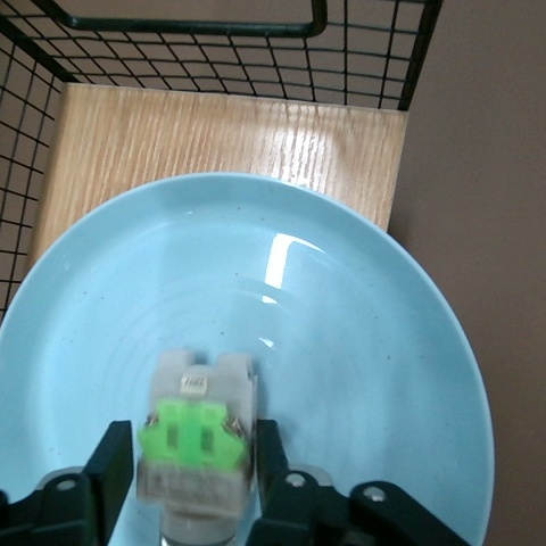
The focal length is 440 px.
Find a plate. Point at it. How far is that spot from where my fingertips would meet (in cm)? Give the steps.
Where the fingertips would meet: at (194, 444), depth: about 16.4 cm
Plate: at (209, 264), depth: about 17.8 cm
Ahead = object depth - fingertip depth = 17.8 - 16.4 = 1.4 cm
Right of the fingertips: about 0.5 cm
Down from the fingertips: about -6.8 cm
Distance = sqrt(ahead^2 + right^2 + down^2) = sqrt(1.4^2 + 0.5^2 + (-6.8)^2) = 7.0 cm
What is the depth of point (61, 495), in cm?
11.1
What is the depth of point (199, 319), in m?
0.180
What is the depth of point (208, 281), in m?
0.178
